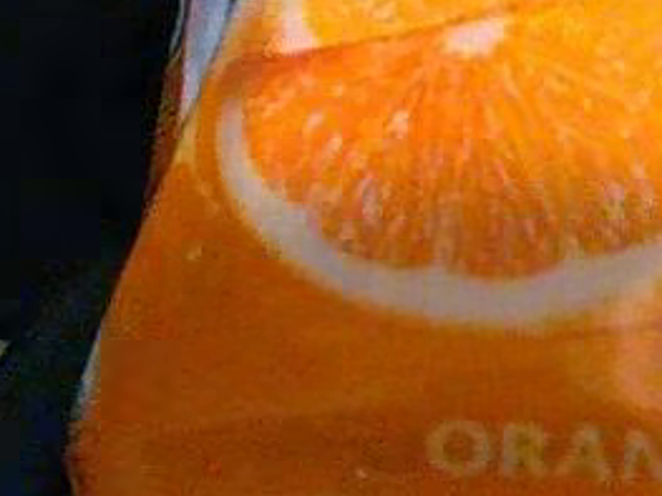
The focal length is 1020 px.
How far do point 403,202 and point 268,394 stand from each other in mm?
13

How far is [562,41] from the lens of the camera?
0.060m

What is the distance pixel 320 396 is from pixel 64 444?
0.067 ft

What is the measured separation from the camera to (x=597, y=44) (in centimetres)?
6.0

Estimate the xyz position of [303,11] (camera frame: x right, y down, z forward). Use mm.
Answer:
(-2, -15, 63)

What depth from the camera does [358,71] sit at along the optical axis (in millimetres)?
61

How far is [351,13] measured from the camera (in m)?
0.062

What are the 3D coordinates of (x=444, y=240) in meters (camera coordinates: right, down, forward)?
(0.007, 0.000, 0.058)

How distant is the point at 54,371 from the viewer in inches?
2.82

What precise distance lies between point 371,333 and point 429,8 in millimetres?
20

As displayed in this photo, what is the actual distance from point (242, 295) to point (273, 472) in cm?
1.0

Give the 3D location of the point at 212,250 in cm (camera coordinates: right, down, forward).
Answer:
(-0.7, 0.0, 6.2)

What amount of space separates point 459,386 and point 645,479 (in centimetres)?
1.1

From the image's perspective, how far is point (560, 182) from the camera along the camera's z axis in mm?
59

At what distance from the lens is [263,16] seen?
64 mm

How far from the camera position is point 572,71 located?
60 mm

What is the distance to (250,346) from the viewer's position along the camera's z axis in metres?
0.060
